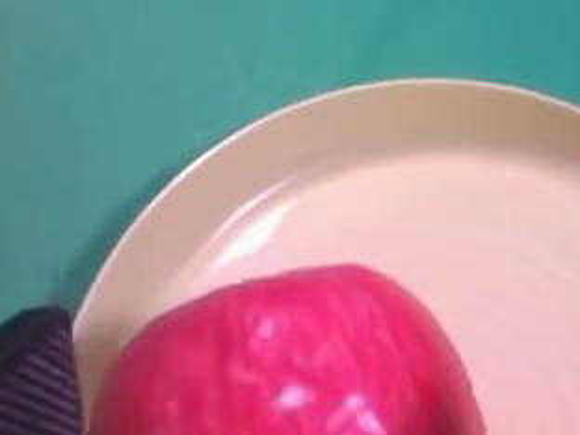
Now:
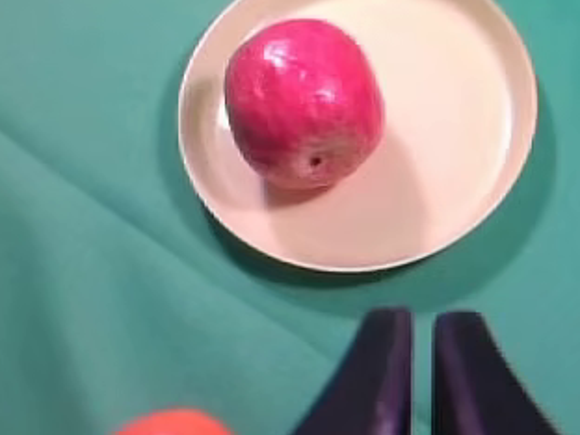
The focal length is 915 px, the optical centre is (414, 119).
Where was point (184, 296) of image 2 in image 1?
out of view
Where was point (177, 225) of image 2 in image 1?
out of view
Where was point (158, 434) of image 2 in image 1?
out of view
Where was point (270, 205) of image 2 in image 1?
out of view
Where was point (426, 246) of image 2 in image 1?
out of view
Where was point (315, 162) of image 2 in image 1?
out of view
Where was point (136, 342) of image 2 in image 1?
out of view
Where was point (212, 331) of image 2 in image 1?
out of view
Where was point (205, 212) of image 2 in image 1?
out of view
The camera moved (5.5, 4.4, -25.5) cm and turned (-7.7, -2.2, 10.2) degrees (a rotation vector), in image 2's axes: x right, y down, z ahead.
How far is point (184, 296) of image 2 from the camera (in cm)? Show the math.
In image 1: out of view, so can't triangulate
Depth: about 44.6 cm
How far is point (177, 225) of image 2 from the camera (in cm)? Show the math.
In image 1: out of view, so can't triangulate
Depth: about 46.3 cm
